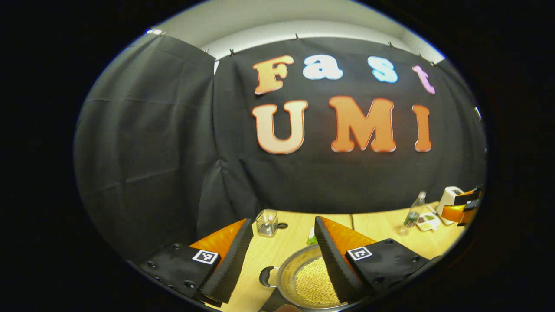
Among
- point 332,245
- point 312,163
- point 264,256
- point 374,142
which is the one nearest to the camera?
point 332,245

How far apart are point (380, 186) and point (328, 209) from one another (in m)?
0.28

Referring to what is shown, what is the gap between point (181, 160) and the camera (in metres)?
0.59

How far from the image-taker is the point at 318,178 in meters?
0.59

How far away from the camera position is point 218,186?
2.551ft

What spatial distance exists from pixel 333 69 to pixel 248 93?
1.439 feet

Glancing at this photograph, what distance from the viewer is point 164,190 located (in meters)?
0.50

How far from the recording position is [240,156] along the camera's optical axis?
2.410 feet

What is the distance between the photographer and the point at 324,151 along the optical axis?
55.4cm

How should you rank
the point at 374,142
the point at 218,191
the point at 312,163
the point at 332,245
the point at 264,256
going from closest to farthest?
the point at 332,245 < the point at 264,256 < the point at 374,142 < the point at 312,163 < the point at 218,191

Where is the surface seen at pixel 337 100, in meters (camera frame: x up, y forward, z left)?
(0.261, 0.477, -0.244)

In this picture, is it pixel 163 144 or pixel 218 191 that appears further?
pixel 218 191

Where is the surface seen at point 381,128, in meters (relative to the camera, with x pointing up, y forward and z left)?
(0.134, 0.425, -0.421)

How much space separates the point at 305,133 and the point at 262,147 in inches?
8.81

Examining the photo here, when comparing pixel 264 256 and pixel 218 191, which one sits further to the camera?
pixel 218 191

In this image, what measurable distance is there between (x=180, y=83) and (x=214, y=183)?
70.7 cm

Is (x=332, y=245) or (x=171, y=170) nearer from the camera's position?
(x=332, y=245)

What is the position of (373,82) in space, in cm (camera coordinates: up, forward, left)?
(35.8, 39.1, -40.8)

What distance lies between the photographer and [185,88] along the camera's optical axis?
21.63 inches

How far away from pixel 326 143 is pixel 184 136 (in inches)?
27.52

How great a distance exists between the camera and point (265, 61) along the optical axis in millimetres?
548

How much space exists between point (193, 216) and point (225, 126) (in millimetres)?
638

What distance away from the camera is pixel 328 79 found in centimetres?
47.1
